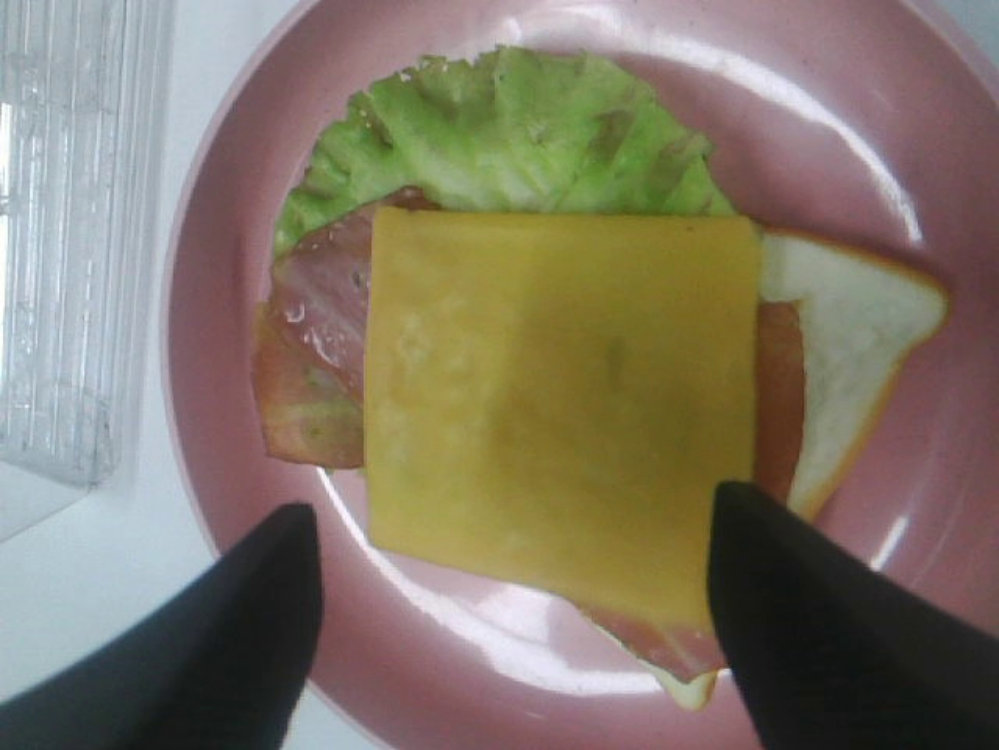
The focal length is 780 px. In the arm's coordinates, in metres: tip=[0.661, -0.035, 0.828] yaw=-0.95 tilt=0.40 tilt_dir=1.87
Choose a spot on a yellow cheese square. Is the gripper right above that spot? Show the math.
Yellow cheese square: pixel (559, 391)
Where the gripper would land: (572, 455)
Offset right in the image ≈ -0.004 m
Offset up in the image ≈ 0.014 m
Image right, in the arm's axes = (cos(yaw), sin(yaw)) = (cos(-0.95), sin(-0.95)) = (0.582, -0.813)
Image up, in the arm's axes = (-sin(yaw), cos(yaw)) = (0.813, 0.582)
Move = offset right * image right + offset up * image up = -0.004 * (0.582, -0.813) + 0.014 * (0.813, 0.582) = (0.009, 0.011) m
Target = tip + move = (0.661, -0.035) + (0.009, 0.011) = (0.670, -0.024) m
Distance to move = sqrt(0.009^2 + 0.011^2) = 0.014 m
Lined up (within 0.02 m)? 0.014 < 0.02, so yes
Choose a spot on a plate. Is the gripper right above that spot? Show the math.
Plate: pixel (851, 124)
Where the gripper would land: (572, 455)
Offset right in the image ≈ 0.046 m
Offset up in the image ≈ 0.066 m
Image right, in the arm's axes = (cos(yaw), sin(yaw)) = (cos(-0.95), sin(-0.95)) = (0.582, -0.813)
Image up, in the arm's axes = (-sin(yaw), cos(yaw)) = (0.813, 0.582)
Move = offset right * image right + offset up * image up = 0.046 * (0.582, -0.813) + 0.066 * (0.813, 0.582) = (0.080, 0.001) m
Target = tip + move = (0.661, -0.035) + (0.080, 0.001) = (0.741, -0.034) m
Distance to move = sqrt(0.080^2 + 0.001^2) = 0.080 m
Lined up (within 0.02 m)? 0.080 >= 0.02, so no
